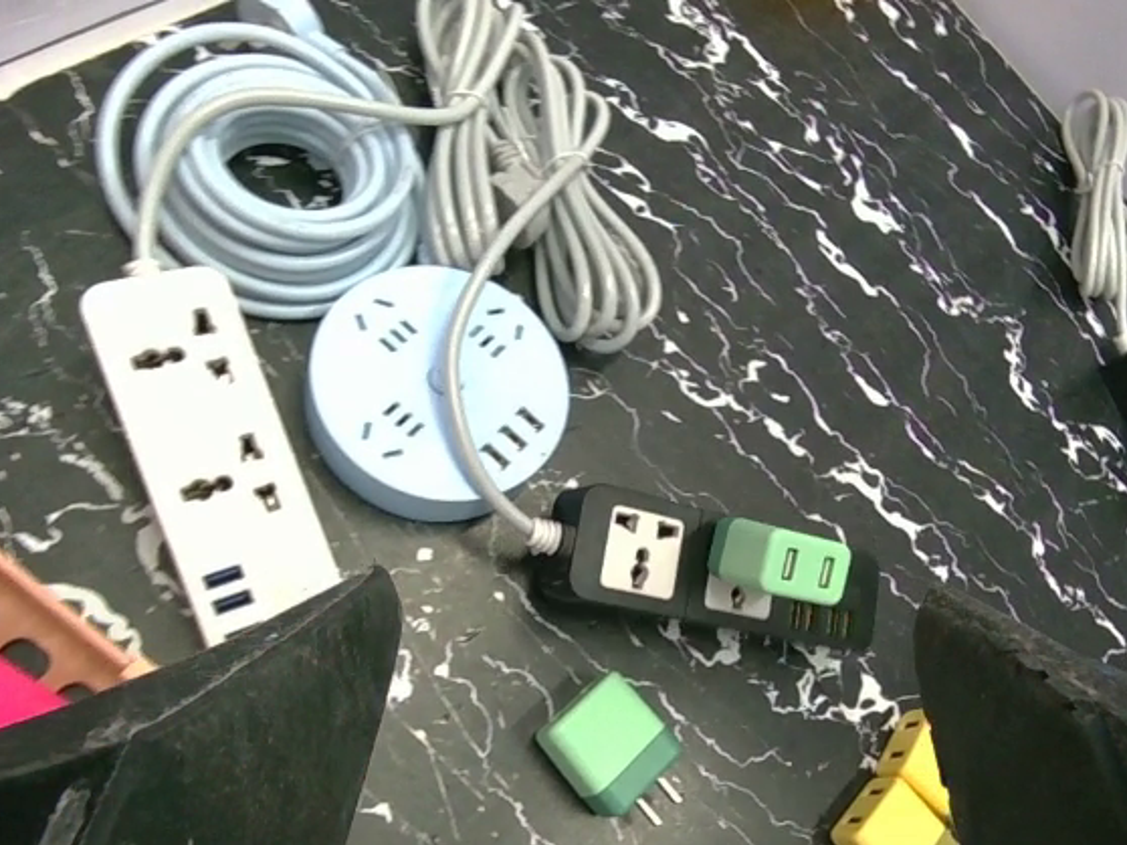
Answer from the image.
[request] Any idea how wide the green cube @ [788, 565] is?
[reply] 2.5 cm.
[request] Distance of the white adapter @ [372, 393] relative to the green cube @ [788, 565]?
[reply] 17.9 cm.
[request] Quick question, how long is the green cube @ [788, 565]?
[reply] 5.5 cm.
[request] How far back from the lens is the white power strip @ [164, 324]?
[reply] 30.9 cm.
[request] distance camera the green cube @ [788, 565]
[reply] 34.0 cm.
